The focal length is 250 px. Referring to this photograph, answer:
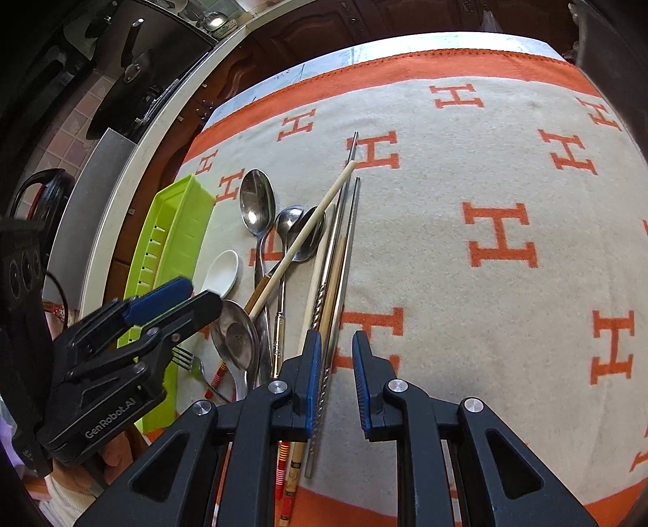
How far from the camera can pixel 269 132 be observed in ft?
0.860

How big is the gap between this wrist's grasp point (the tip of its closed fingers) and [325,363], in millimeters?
32

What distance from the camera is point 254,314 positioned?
18.0cm

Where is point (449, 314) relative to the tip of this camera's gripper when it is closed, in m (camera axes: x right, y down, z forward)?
(0.065, -0.016, 0.003)

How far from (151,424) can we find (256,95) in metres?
0.512

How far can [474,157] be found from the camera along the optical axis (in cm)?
14.7

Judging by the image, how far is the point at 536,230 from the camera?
4.63 inches

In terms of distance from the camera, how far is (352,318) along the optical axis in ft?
0.517

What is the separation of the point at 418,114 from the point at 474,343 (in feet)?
0.625

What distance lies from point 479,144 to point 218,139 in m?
0.372

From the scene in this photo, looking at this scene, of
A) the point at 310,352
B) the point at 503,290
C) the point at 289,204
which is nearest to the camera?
the point at 310,352

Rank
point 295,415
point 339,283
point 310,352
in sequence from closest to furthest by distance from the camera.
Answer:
point 295,415, point 310,352, point 339,283

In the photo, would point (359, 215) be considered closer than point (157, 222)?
Yes

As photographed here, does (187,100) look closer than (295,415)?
No

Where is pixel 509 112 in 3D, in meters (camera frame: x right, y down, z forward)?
(0.153, -0.144, 0.140)

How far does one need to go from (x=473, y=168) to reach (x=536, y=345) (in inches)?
4.94

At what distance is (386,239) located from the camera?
0.162 m

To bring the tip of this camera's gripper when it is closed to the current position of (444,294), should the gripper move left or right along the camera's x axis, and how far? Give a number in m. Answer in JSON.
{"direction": "right", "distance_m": 0.064}

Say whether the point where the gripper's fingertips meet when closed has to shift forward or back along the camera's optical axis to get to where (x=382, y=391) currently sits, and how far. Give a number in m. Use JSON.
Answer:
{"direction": "back", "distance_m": 0.053}

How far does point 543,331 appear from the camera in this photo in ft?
0.338

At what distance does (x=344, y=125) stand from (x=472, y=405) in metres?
0.242

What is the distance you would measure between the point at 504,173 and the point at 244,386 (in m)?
0.249

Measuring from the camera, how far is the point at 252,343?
0.170m

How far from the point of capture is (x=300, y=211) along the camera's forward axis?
0.650ft

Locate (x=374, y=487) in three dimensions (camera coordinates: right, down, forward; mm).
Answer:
(26, 135, 117)

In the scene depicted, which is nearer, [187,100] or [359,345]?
[359,345]

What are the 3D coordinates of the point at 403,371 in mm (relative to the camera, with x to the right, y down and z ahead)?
(40, 55, 134)
